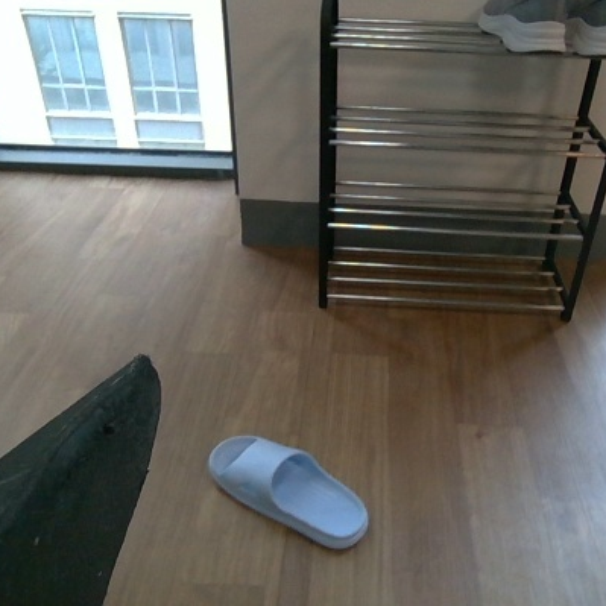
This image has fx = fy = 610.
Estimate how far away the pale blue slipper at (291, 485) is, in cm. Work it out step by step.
True size ~ 8.7 cm
Endpoints: (274, 519), (308, 454)
Apparent size = sqrt((308 - 274)**2 + (519 - 454)**2) = 73 px
Depth = focal length * true size / apparent size = 610 * 8.7 / 73 = 72.7 cm
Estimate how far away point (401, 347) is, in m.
1.007
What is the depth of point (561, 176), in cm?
120.4
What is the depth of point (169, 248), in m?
1.268
